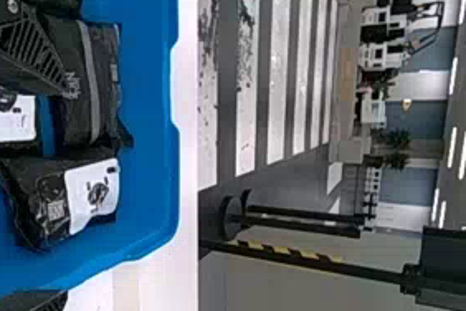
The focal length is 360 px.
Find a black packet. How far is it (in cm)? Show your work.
Location: (61, 192)
Edges: (56, 161), (65, 238)
Span in the image = √((65 − 56)² + (238 − 161)²) = 78 px
Actual span ≈ 6.3 cm
Distance = focal length × actual span ÷ span in the image = 360 × 6.3 ÷ 78 = 29.1 cm
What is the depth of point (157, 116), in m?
0.362
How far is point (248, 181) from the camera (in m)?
2.953
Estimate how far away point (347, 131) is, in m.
6.641
